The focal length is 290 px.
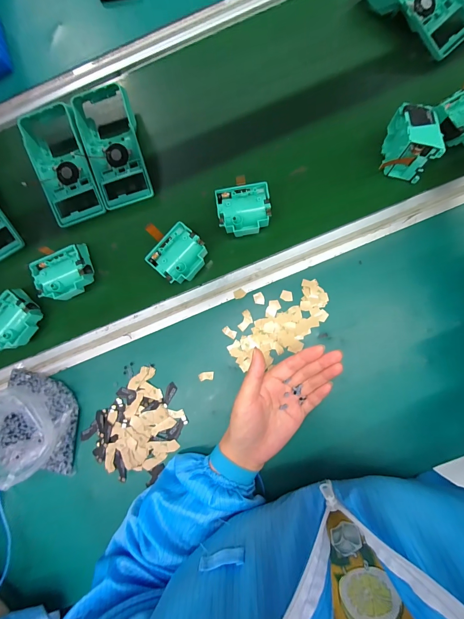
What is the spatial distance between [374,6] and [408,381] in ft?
1.89

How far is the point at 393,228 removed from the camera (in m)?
0.41

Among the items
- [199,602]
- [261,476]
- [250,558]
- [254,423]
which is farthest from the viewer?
[261,476]

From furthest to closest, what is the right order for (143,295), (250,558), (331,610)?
(143,295), (250,558), (331,610)

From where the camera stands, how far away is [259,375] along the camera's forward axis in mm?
323

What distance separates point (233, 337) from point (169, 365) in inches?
3.96

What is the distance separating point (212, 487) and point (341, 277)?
0.32m

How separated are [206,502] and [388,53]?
698 millimetres

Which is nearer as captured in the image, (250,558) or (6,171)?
(250,558)

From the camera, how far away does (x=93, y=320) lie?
0.46m

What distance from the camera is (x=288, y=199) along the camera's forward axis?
44.2 centimetres

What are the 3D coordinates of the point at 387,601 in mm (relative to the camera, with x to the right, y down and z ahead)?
(105, 198, 195)

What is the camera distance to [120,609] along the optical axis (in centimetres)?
25.4

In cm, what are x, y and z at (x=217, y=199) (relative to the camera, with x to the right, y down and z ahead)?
(-2.1, -15.8, 41.2)

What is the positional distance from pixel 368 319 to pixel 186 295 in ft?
0.86

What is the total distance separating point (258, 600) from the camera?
0.21 m

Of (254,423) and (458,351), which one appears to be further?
(458,351)

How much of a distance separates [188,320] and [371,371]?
0.27 meters

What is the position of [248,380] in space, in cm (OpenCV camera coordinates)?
(1.8, 7.9, 32.1)

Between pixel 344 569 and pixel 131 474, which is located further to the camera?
pixel 131 474

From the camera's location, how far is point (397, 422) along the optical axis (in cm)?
38.4

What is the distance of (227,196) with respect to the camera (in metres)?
0.41

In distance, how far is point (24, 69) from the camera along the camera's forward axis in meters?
0.54
